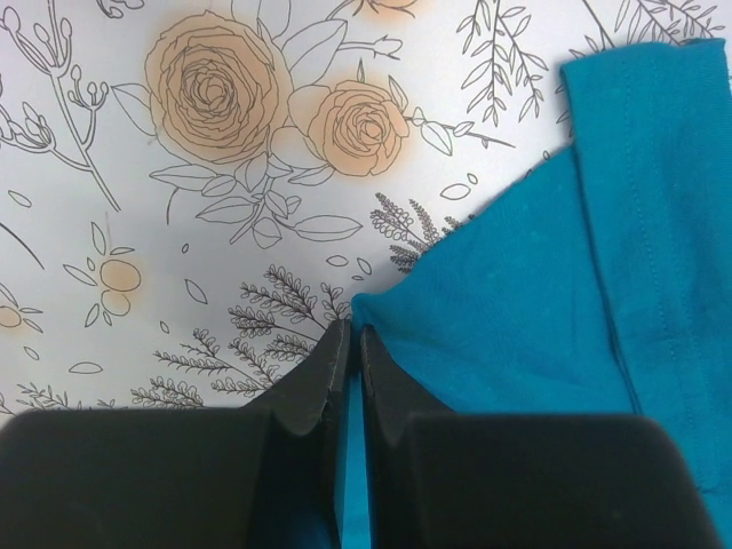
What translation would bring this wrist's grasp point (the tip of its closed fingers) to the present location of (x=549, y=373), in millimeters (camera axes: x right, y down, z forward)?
(69, 15, 8)

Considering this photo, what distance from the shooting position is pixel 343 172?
132 millimetres

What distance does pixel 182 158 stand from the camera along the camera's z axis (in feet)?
0.43

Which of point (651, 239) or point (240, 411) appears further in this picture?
point (651, 239)

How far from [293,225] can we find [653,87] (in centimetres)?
11.0

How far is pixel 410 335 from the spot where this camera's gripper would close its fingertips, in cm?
1.9

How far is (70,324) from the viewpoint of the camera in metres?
0.15

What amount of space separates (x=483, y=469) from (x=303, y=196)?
0.11 meters

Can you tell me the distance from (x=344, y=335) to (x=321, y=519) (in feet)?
0.22

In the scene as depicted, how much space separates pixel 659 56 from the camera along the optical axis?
12.1 cm

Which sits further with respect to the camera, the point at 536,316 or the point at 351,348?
the point at 536,316

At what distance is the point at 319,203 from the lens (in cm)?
13.6

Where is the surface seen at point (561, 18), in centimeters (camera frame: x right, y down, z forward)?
(5.5, -7.0, 11.9)

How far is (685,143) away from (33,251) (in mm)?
199

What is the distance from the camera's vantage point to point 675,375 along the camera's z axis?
157 millimetres

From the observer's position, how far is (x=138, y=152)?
0.13m

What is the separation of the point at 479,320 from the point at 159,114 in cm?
11.6

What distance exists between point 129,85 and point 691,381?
0.20m

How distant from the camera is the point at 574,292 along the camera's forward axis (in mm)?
147

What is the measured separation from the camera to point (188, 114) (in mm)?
126

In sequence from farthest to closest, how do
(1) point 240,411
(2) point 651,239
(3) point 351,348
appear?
(2) point 651,239 > (3) point 351,348 > (1) point 240,411

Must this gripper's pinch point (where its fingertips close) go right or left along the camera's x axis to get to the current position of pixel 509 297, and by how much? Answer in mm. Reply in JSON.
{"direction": "right", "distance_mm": 51}

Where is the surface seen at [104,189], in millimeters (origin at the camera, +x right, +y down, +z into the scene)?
(-75, -27, 132)

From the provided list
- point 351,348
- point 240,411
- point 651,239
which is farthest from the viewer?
point 651,239

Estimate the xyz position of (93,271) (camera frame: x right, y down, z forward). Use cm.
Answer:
(-8.4, -0.2, 14.2)

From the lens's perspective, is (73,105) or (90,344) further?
(90,344)

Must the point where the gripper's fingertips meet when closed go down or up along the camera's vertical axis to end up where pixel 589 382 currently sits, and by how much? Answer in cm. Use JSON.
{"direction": "down", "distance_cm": 1.9}
